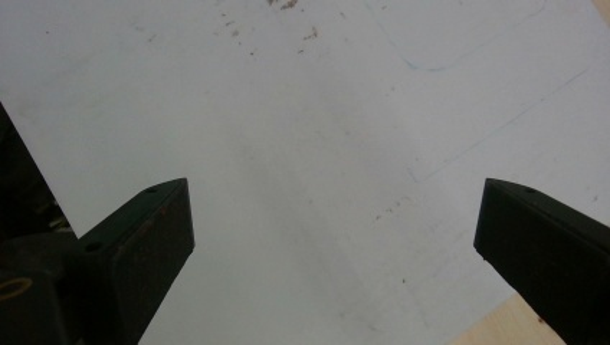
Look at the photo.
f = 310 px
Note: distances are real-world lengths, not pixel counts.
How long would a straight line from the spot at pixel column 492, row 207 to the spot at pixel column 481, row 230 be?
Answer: 0.9 cm
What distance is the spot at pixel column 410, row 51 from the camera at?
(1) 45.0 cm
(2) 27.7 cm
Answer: 2
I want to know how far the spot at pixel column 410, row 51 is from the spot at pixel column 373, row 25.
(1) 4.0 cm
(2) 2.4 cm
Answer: 1
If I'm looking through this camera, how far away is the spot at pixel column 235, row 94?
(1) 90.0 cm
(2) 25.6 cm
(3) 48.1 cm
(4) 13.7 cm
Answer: 2
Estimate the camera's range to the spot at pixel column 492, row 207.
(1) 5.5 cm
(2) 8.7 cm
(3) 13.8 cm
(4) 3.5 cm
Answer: 2
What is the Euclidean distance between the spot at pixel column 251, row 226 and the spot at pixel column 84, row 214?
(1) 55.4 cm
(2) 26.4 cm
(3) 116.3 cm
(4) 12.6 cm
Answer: 4
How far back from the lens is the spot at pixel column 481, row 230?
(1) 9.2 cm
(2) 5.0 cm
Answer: 1
